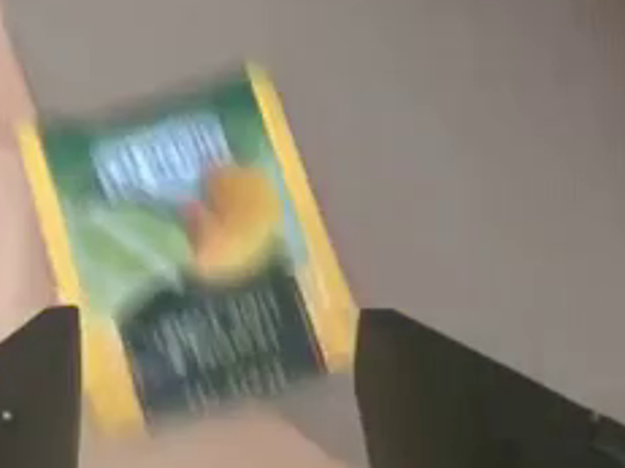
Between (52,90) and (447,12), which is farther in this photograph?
(447,12)

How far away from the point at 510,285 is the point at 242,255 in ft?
0.215

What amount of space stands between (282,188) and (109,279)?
0.047 m

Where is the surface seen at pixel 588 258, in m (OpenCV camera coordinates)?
(0.065, 0.006, 0.230)

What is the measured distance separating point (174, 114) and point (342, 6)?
0.182 ft

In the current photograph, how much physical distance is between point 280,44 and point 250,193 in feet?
0.143

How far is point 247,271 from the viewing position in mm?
209

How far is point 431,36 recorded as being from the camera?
9.35 inches

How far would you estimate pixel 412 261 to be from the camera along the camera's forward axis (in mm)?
222

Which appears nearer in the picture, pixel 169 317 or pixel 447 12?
pixel 169 317

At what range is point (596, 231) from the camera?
0.232 m

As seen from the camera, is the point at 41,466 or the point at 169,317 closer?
the point at 41,466

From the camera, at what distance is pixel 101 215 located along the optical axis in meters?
0.207

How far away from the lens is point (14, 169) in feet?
0.693

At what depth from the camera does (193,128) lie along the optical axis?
0.215 metres

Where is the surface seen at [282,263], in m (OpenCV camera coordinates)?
(-0.008, 0.007, 0.211)

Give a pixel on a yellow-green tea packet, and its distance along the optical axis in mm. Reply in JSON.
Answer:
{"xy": [188, 244], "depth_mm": 208}

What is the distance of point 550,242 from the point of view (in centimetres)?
22.9
